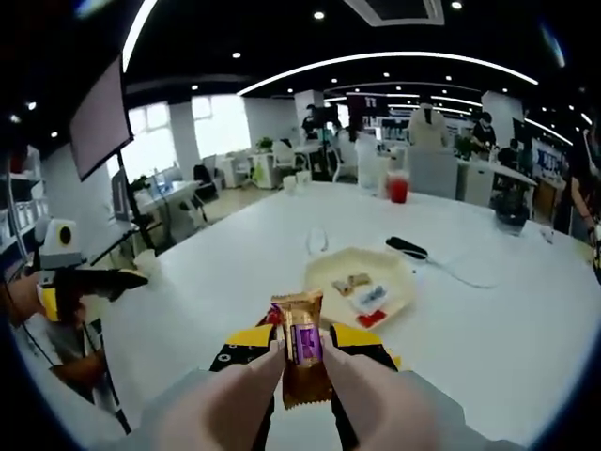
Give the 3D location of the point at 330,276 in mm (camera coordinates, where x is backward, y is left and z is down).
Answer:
(-406, -54, 92)

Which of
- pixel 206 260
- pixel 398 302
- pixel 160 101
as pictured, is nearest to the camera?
pixel 398 302

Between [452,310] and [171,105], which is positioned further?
[171,105]

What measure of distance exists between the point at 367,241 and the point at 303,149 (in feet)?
10.96

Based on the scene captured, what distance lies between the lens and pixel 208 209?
3.50m

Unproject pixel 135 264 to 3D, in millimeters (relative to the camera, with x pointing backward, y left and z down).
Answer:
(-392, 459, 86)

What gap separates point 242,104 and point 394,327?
628.8cm

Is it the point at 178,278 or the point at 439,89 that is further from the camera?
the point at 439,89

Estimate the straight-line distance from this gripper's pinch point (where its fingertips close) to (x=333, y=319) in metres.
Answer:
0.19

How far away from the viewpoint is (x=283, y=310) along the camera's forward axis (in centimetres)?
12.5

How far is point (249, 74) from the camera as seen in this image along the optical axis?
3.43 meters

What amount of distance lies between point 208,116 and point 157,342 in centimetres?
551.4

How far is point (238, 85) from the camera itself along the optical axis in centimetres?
421.8

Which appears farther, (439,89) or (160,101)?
(439,89)

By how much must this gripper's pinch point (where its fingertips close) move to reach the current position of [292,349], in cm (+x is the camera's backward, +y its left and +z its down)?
(2.4, 1.8, 1.4)

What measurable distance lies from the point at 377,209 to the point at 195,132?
5075 mm

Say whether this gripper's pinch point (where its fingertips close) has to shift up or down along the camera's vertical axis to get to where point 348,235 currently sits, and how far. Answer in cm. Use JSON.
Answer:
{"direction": "up", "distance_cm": 4.8}

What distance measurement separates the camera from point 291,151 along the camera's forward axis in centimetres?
327.8

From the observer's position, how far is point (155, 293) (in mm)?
400

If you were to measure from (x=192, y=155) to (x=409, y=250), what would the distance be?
5.17 m

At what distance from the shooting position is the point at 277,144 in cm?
327.0

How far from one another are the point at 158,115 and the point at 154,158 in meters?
1.07

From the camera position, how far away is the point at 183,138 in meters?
3.80

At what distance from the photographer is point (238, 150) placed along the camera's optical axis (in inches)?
188.41

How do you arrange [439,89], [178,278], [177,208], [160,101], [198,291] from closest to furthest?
1. [198,291]
2. [178,278]
3. [177,208]
4. [160,101]
5. [439,89]

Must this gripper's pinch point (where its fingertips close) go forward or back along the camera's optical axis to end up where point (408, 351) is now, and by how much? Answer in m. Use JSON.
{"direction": "forward", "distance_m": 0.104}

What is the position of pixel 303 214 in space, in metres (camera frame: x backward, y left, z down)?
(-0.730, 0.002, -0.067)
